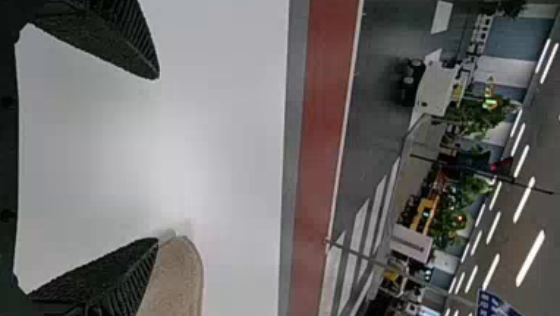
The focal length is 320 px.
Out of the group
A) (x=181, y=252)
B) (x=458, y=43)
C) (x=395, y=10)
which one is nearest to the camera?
(x=181, y=252)

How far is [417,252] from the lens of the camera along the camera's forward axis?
714.8cm

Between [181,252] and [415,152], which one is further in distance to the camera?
[415,152]

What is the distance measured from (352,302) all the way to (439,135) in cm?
534.9

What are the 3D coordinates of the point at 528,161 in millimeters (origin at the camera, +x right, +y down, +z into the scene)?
(6611, 97, 8260)

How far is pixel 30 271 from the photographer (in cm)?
24.3

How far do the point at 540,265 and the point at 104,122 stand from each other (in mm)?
6865

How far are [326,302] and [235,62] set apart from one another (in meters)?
4.796

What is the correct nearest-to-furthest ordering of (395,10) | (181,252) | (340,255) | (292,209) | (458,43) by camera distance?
(181,252)
(292,209)
(395,10)
(340,255)
(458,43)

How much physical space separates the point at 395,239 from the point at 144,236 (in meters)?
7.838

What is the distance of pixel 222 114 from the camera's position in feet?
1.169

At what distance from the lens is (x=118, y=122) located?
263 mm

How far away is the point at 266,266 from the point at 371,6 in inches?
116.74

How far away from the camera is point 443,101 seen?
14.702 ft

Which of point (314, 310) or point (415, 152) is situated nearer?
point (314, 310)

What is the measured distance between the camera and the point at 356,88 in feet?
10.383

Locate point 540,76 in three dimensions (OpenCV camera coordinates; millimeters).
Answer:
(8760, -2742, 10442)

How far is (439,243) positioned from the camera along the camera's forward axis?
376.49 inches

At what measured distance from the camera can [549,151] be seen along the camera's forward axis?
680.6cm

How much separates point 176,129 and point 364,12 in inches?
114.04

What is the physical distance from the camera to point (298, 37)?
196.9 centimetres

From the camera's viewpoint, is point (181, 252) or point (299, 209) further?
point (299, 209)

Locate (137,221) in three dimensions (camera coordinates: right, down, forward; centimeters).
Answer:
(-13.9, 6.2, 31.1)
